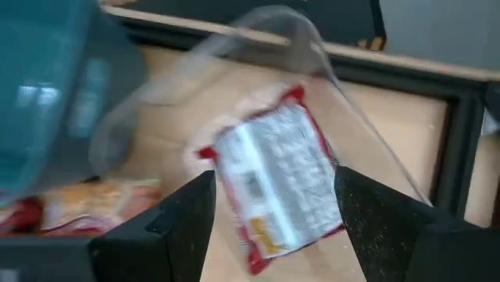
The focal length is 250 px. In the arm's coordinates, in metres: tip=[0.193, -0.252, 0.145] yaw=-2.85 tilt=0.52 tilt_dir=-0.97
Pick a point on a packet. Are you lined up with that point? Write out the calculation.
Packet: at (269, 153)
Where the gripper would land: (285, 181)
Gap right in the image: about -0.013 m
Gap up in the image: about 0.025 m
Image right, in the arm's axes = (cos(yaw), sin(yaw)) = (cos(-2.85), sin(-2.85)) = (-0.958, -0.287)
Image up, in the arm's axes = (-sin(yaw), cos(yaw)) = (0.287, -0.958)
Move = gap right * image right + gap up * image up = -0.013 * (-0.958, -0.287) + 0.025 * (0.287, -0.958) = (0.020, -0.020) m
Goal = tip + move = (0.193, -0.252) + (0.020, -0.020) = (0.213, -0.272) m
Distance to move = sqrt(0.020^2 + (-0.020)^2) = 0.028 m
Lined up (within 0.02 m)? 0.028 >= 0.02, so no
